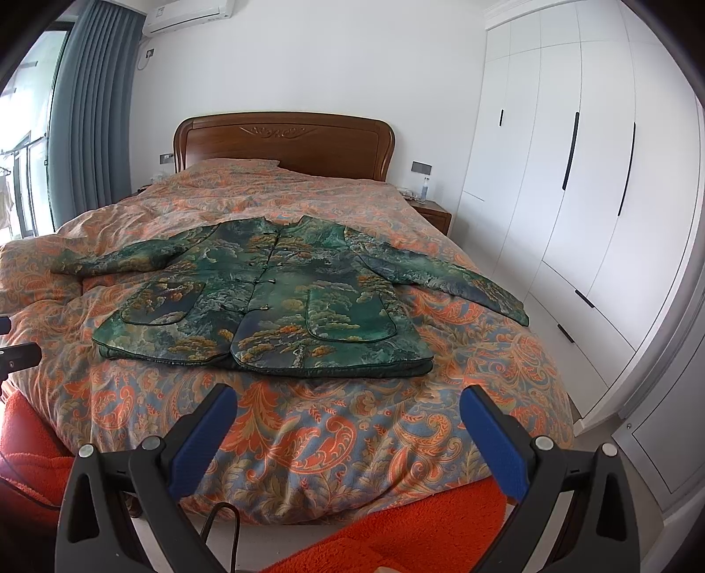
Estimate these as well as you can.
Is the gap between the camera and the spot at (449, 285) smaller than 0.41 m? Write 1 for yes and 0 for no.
0

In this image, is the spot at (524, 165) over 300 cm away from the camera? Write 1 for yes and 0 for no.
0

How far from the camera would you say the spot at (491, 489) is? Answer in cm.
I'd estimate 24.9 cm.

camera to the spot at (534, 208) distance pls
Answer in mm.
It's 1489 mm away.

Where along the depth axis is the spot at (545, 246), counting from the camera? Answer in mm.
Around 1424 mm.

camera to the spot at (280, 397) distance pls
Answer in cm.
35.0 cm.

